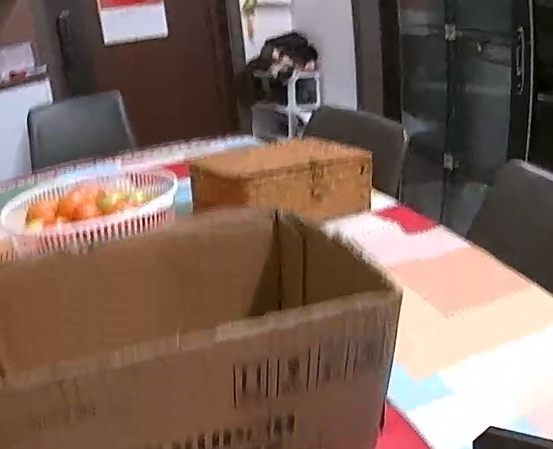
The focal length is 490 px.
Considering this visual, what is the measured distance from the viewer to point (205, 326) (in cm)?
36.1

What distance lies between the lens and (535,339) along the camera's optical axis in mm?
465

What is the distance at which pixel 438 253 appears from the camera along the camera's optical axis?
2.111 feet

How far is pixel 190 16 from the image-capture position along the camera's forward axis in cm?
243.2

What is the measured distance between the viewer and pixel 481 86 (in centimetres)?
161.2

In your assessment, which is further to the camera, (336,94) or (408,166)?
(336,94)

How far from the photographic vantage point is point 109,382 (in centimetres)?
18.4

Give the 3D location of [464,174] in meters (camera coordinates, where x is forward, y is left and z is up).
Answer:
(1.811, -0.733, 0.227)

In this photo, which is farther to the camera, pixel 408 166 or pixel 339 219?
pixel 408 166

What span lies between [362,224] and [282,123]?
174.9cm

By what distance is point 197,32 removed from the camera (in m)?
2.48

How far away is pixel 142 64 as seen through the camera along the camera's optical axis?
7.876ft

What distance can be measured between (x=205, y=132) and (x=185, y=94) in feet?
0.80

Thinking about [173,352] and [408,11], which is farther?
[408,11]

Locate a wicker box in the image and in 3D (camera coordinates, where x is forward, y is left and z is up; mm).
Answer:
[284, 177], at (666, -12, 64)

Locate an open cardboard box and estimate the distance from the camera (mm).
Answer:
(165, 391), 197 mm

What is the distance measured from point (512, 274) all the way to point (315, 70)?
1939mm

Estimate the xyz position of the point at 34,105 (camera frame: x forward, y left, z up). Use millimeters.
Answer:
(1792, 936, 535)

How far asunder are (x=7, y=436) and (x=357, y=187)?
0.65m
